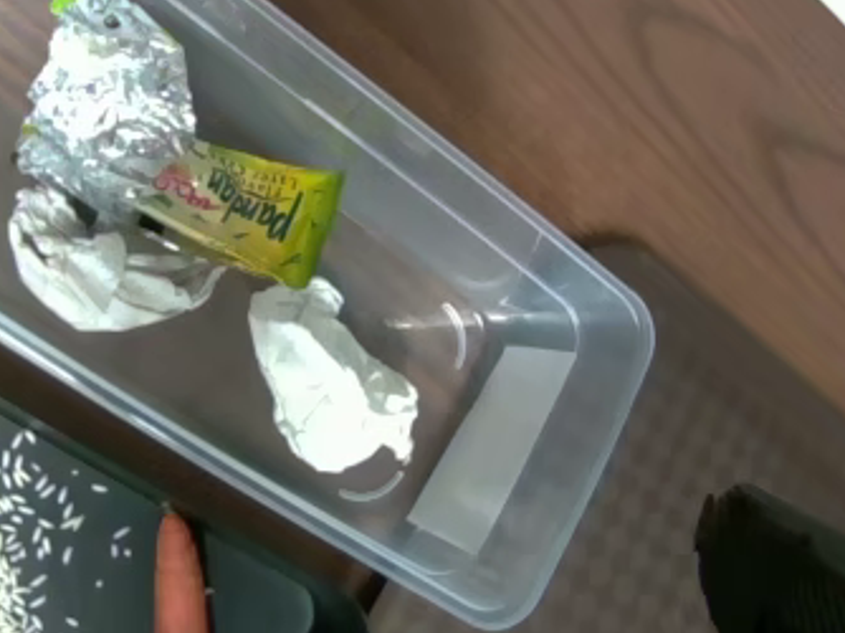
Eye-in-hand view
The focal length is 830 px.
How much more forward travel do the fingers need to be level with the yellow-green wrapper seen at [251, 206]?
0.225 meters.
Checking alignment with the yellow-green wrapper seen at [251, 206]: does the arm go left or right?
Left.
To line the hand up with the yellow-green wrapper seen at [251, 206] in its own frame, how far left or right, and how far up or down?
0.023 meters left, 0.057 meters down.
